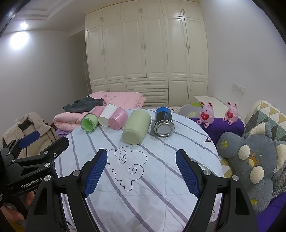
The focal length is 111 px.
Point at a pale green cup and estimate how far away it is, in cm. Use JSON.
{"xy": [137, 127], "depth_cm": 32.2}
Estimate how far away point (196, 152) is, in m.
0.278
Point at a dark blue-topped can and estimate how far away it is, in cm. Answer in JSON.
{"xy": [164, 121], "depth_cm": 33.8}
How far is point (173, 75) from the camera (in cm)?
185.7
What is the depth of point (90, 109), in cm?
106.0
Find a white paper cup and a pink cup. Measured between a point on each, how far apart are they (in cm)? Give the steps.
White paper cup: at (107, 118), depth ≈ 42.6 cm
Pink cup: at (118, 121), depth ≈ 39.9 cm
Difference across the image ≈ 5.3 cm
Depth difference = 42.6 − 39.9 = 2.7 cm
Total distance = √(difference across the image² + depth difference²) = √(5.3² + 2.7²) = 5.9 cm
